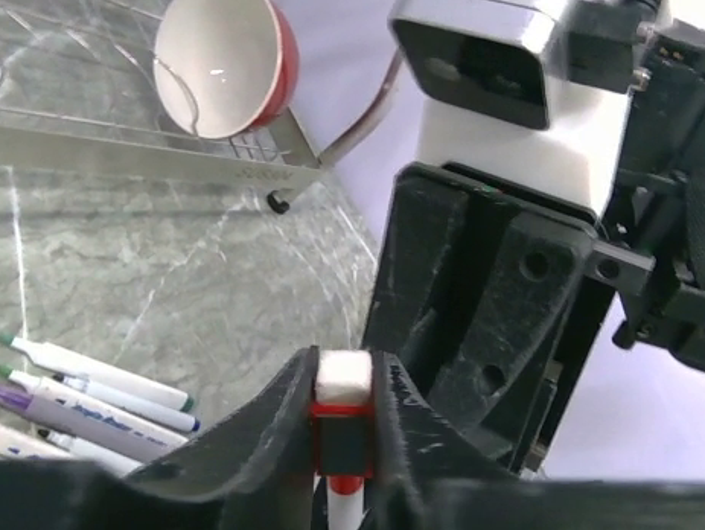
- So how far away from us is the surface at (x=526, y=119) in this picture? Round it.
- Looks like 16 cm.
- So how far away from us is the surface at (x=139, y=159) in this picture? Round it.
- Looks like 36 cm.
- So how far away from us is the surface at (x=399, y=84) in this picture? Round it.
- Looks like 49 cm.
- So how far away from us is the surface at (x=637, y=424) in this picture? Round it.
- Looks like 64 cm.
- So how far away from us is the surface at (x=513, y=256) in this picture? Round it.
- Looks like 16 cm.
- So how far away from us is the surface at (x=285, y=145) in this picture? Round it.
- Looks like 54 cm.
